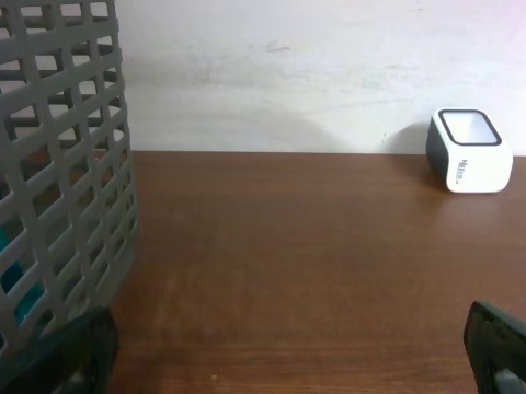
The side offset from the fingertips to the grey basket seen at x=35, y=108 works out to 14 cm to the left.
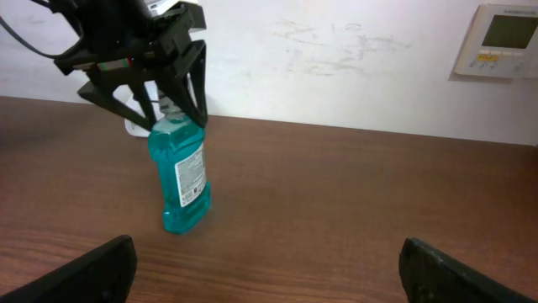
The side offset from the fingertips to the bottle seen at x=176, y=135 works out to 9 cm to the left.
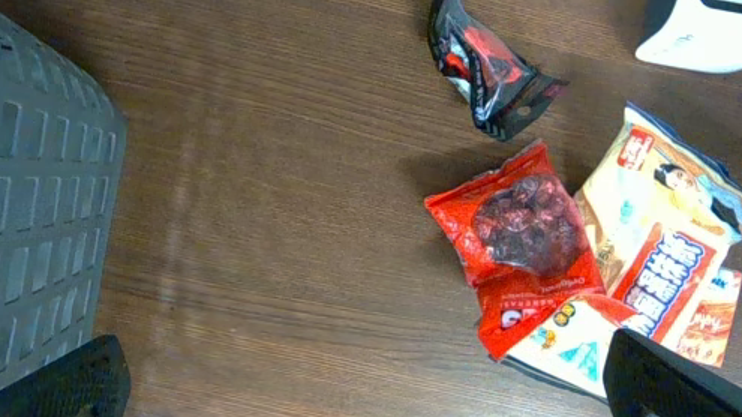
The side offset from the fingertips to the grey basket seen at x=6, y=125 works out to 16 cm to the left.
